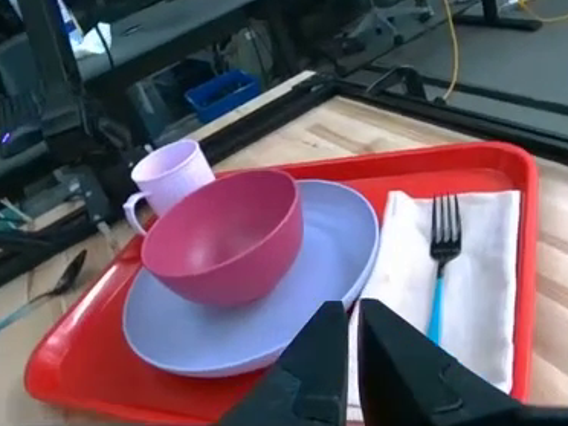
1. Sweeping your eyes across from the right edge, would the fork at x=446, y=211 be seen before or after the midpoint?
A: after
B: before
B
2. To crop away whatever lies beyond the fork at x=446, y=211, on the side opposite the teal-handled spoon at x=69, y=277, which edge of the image would you trim, left or right?
A: right
B: left
A
